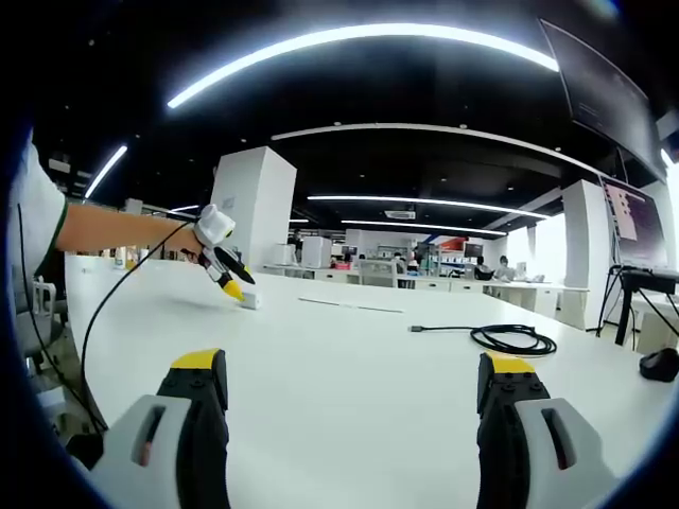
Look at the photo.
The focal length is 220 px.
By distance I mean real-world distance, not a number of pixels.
**Please compute the straight-line distance between the spot at pixel x=253, y=409 and the spot at pixel x=271, y=150.**
About 3.63 m

**Which is at less depth: the spot at pixel x=185, y=121 or the spot at pixel x=387, y=242?**
The spot at pixel x=185, y=121

**Please report the distance between the lens and the spot at pixel x=253, y=409.**
About 0.13 m

**Calculate the distance from the spot at pixel x=308, y=191 to the spot at pixel x=373, y=327.**
About 5.16 m

